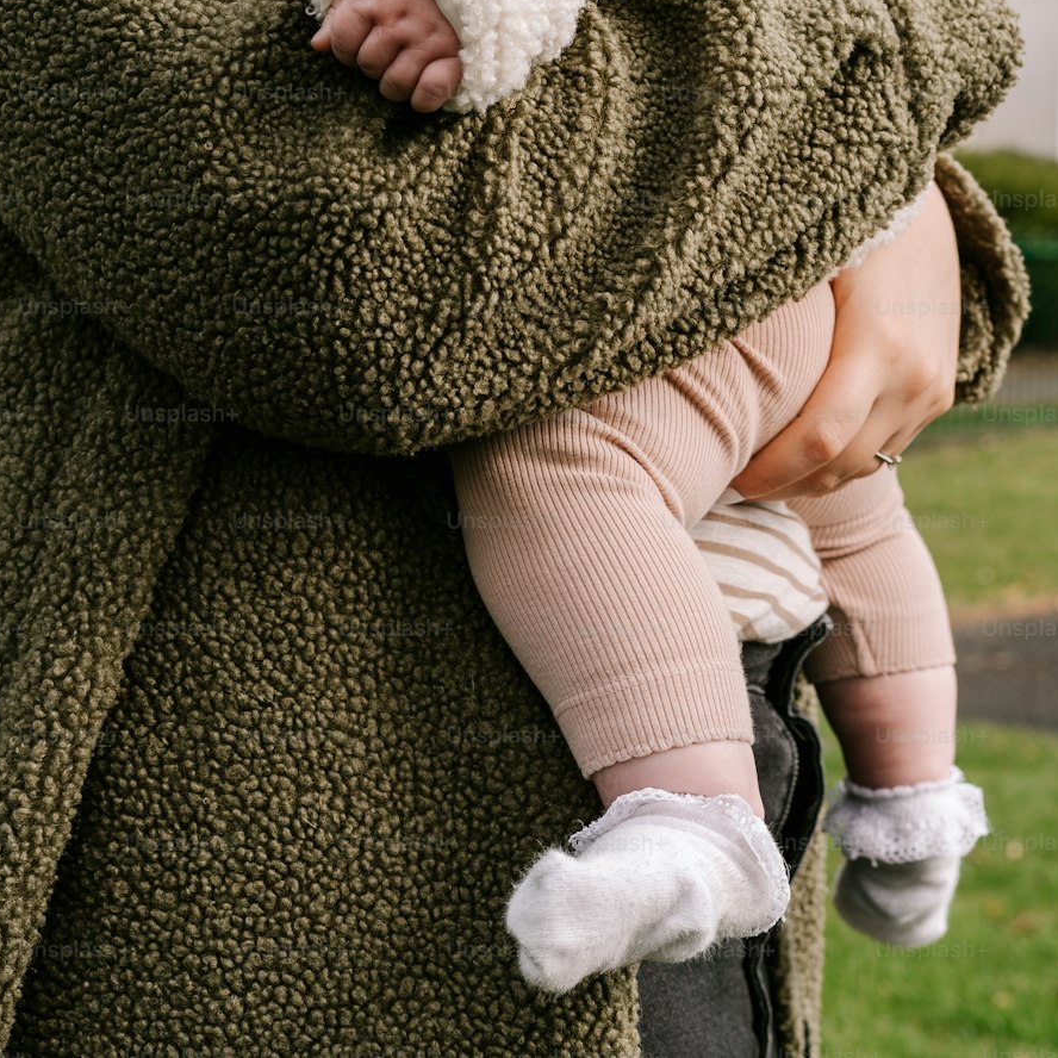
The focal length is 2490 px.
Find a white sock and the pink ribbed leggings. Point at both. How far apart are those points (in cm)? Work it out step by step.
White sock: pixel (646, 887), depth ≈ 85.0 cm
Pink ribbed leggings: pixel (645, 570), depth ≈ 91.6 cm
Difference in the image plane ≈ 10.3 cm
Depth difference = 91.6 - 85.0 = 6.6 cm
Total distance = √(difference in the image plane² + depth difference²) = √(10.3² + 6.6²) = 12.2 cm
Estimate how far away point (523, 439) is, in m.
0.911
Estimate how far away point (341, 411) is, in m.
0.857
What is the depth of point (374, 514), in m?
0.913
